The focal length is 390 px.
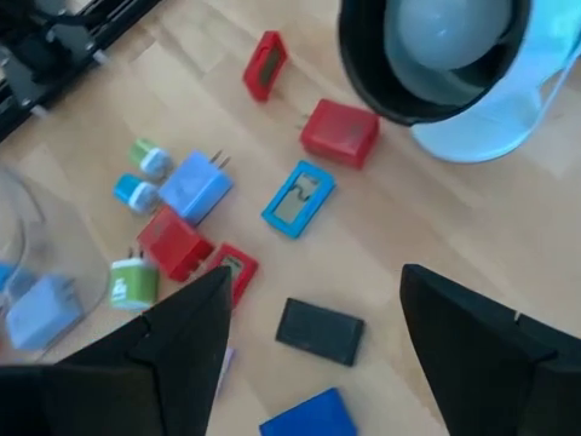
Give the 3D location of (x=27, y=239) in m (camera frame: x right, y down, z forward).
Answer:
(-0.298, 0.024, 0.436)

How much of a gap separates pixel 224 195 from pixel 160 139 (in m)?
0.115

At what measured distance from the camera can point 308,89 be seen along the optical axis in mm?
398

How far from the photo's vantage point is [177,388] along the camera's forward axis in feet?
0.218

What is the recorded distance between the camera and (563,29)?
0.216 metres

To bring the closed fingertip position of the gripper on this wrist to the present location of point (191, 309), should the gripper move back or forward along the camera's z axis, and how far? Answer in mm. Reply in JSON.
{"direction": "back", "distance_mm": 33}

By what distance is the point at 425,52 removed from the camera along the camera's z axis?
227 millimetres

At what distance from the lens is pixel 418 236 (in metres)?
0.314

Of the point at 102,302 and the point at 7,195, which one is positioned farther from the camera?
the point at 7,195

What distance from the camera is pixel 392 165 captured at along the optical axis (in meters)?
0.342

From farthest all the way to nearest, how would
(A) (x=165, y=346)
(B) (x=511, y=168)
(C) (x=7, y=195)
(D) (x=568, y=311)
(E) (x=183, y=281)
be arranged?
1. (C) (x=7, y=195)
2. (E) (x=183, y=281)
3. (B) (x=511, y=168)
4. (D) (x=568, y=311)
5. (A) (x=165, y=346)

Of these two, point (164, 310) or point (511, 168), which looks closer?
point (164, 310)

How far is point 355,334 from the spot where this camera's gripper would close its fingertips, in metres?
0.194

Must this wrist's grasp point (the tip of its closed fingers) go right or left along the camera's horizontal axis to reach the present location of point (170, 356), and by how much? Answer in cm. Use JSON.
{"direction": "left", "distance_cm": 2.8}

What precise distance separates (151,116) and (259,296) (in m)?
0.255

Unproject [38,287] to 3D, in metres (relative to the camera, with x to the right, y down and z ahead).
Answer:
(-0.241, 0.066, 0.368)

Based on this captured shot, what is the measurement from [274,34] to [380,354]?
12.30 inches

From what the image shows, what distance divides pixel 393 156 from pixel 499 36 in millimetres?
143

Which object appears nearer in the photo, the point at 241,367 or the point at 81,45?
the point at 241,367

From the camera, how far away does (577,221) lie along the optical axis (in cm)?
28.4

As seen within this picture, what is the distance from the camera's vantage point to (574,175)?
296 mm

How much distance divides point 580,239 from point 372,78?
188mm

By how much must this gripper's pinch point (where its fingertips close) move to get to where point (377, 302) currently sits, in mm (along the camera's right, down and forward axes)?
(58, 47, 196)

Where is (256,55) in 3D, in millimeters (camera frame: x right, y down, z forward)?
(-35, -161, 388)

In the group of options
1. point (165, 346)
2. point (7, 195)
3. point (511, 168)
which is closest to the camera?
point (165, 346)

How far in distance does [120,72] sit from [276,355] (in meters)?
0.405

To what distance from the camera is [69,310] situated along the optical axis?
361 millimetres
